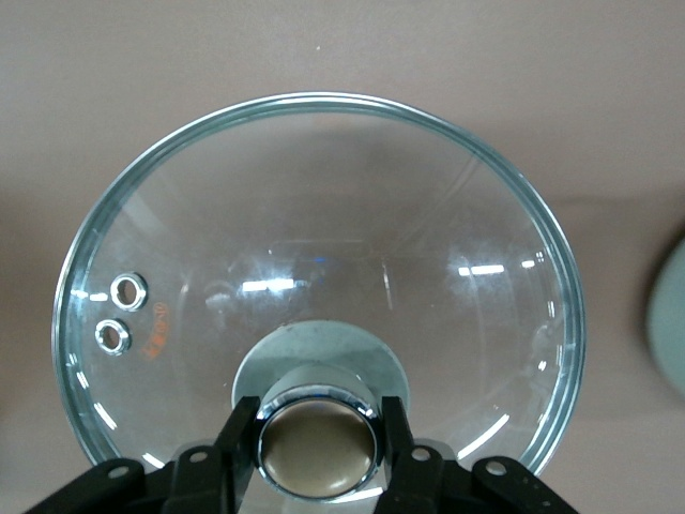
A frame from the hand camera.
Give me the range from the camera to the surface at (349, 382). Close to 140 millimetres.
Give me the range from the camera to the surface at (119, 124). Close to 349 millimetres.
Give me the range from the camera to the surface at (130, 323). Close to 197 millimetres.
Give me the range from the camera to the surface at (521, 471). Close to 105 millimetres.
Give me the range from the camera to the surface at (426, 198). Close to 282 millimetres.
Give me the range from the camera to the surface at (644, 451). Close to 464 millimetres.
